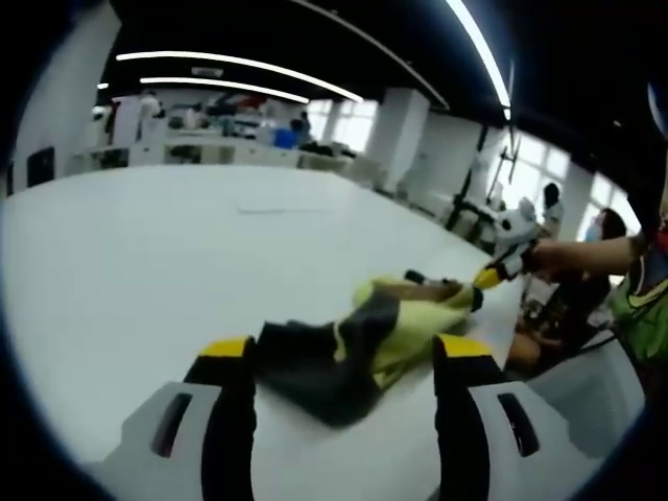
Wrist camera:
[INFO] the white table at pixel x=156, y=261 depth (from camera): 0.239 m
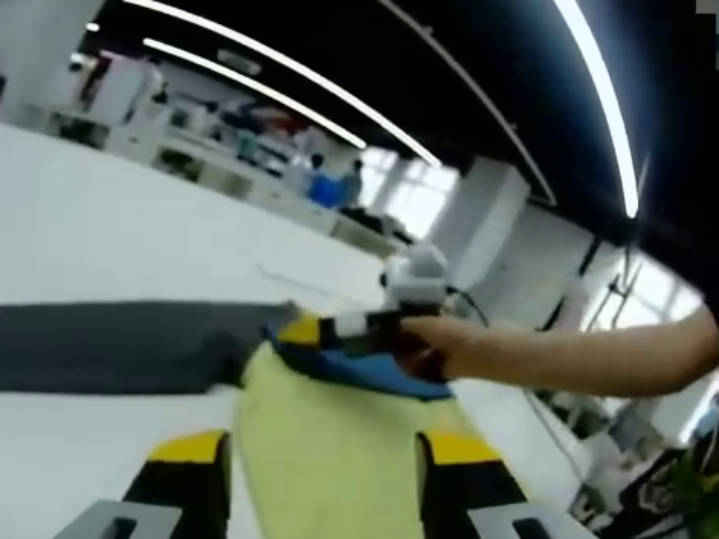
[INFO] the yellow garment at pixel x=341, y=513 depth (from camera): 0.182 m
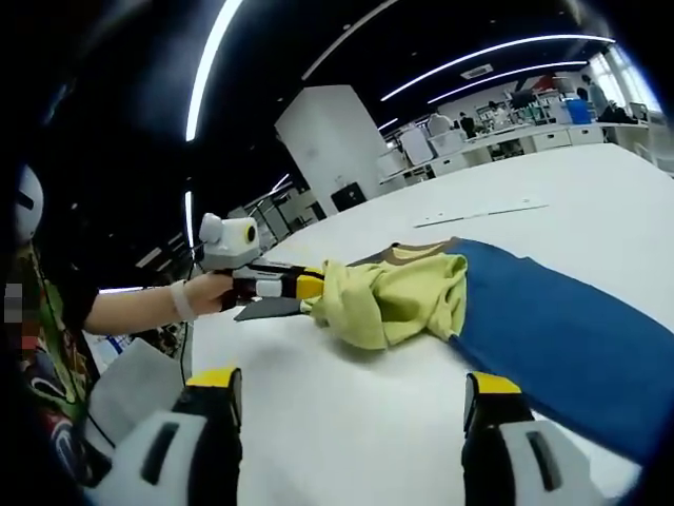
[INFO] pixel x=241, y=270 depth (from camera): 0.274 m
